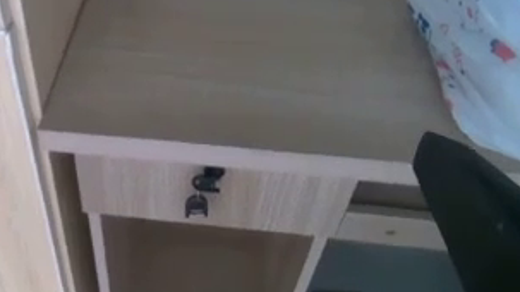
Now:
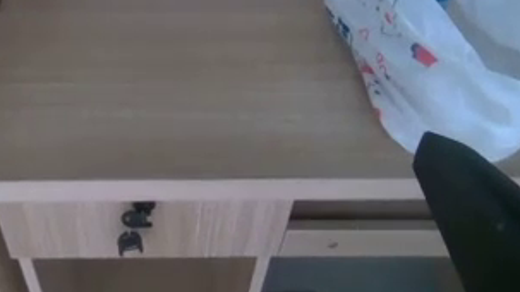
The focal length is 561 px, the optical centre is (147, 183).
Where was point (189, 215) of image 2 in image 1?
[255, 185]
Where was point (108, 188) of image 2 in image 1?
[181, 149]
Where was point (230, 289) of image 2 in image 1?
[283, 271]
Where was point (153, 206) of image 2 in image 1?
[222, 173]
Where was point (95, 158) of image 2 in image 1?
[174, 122]
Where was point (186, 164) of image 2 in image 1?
[258, 135]
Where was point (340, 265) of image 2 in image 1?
[392, 270]
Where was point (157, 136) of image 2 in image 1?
[232, 108]
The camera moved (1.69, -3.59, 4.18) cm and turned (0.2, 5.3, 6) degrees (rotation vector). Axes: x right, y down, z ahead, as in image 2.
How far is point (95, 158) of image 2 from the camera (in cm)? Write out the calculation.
In image 1: (174, 122)
Lens distortion: small
Without the rotation = (174, 122) rotated by (-0.2, -5.3, -6) degrees = (116, 124)
Disparity in y = 124 - 158 = -34 px
Pixels from centre = 124 - 183 = -59 px
Depth = (focal length · move down - pixels from centre · move ahead) / disparity = (561 · (-3.59) - (-59) · 4.18) / (-34) = (-2013.99 - (-246.62)) / (-34) = -1767.37 / (-34) = 52.0 cm
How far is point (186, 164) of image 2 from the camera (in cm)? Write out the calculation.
In image 1: (258, 135)
Lens distortion: small
Without the rotation = (258, 135) rotated by (-0.2, -5.3, -6) degrees = (200, 129)
Disparity in y = 129 - 164 = -35 px
Pixels from centre = 129 - 183 = -54 px
Depth = (focal length · move down - pixels from centre · move ahead) / disparity = (561 · (-3.59) - (-54) · 4.18) / (-35) = (-2013.99 - (-225.72)) / (-35) = -1788.27 / (-35) = 51.1 cm
